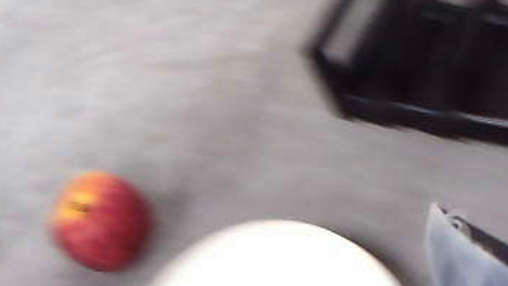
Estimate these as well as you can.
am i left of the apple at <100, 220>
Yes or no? no
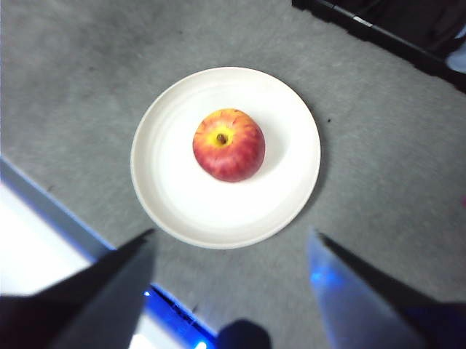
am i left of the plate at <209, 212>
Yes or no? no
